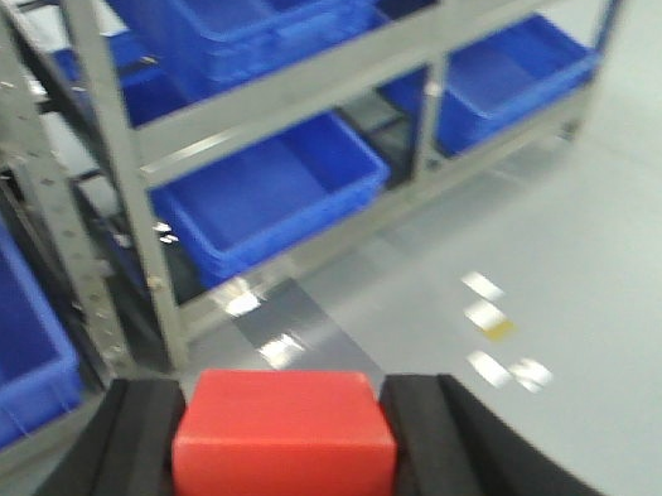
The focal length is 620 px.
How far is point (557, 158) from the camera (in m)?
1.623
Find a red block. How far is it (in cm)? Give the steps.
Pixel: (284, 475)
Edges: (173, 472), (395, 472)
Size in the image = 395 - 173 = 222 px
Real size ≈ 3.5 cm
Distance from the camera = focal length * real size / size in the image = 620 * 3.5 / 222 = 9.8 cm
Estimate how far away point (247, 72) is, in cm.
94.2
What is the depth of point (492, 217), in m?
1.490
